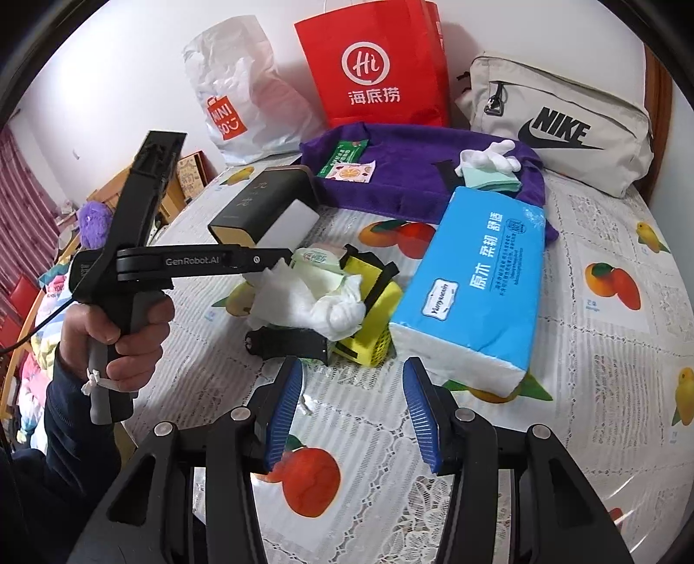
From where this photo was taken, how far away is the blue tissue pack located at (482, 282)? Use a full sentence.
The z-distance from the camera to the blue tissue pack located at (482, 282) is 15.1 centimeters.
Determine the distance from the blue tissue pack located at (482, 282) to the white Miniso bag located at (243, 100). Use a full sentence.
The direct distance between the blue tissue pack located at (482, 282) and the white Miniso bag located at (243, 100) works out to 48.4 centimeters.
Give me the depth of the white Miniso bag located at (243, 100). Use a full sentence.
Seen from the camera, the white Miniso bag located at (243, 100) lies at a depth of 35.5 centimeters.
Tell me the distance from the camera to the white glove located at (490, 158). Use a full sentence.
The white glove located at (490, 158) appears at a camera distance of 26.4 centimeters.
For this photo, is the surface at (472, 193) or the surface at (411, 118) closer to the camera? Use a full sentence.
Of the surface at (472, 193) and the surface at (411, 118), the shallower in depth is the surface at (472, 193).
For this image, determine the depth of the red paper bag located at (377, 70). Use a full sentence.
From the lens, the red paper bag located at (377, 70) is about 32.2 centimeters away.
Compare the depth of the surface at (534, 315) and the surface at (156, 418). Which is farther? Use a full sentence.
Checking the surface at (534, 315) against the surface at (156, 418), the farther from the camera turns out to be the surface at (156, 418).
